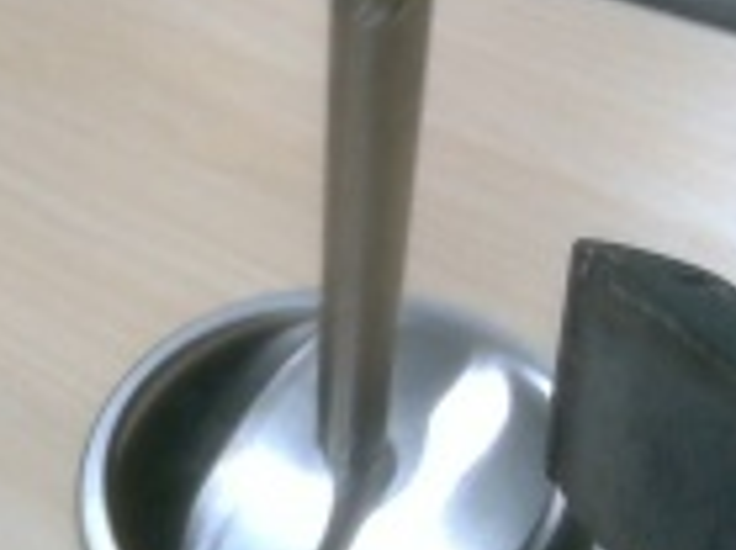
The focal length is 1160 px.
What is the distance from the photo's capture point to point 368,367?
0.278m

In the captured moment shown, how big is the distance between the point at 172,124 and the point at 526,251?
0.139 meters

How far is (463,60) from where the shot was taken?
47.0 centimetres

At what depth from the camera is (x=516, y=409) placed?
1.108ft

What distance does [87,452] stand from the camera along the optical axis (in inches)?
12.46

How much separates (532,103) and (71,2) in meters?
0.201

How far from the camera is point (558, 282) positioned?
1.260 ft

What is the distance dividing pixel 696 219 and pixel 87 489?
0.727 feet

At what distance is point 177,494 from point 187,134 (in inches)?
6.46

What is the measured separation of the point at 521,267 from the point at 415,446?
87 mm

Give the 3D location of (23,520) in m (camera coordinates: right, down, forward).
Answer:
(-0.094, 0.068, 0.306)

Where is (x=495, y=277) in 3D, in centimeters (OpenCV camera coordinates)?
(3.8, 0.1, 38.4)

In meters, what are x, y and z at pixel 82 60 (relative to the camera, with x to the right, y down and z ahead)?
(-0.117, -0.088, 0.460)

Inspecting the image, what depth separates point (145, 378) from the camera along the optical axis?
337mm

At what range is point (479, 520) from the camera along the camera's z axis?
31.3 cm

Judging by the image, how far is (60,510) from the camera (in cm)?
31.0

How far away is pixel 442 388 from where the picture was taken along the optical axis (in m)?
0.342

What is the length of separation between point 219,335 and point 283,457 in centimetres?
4.9
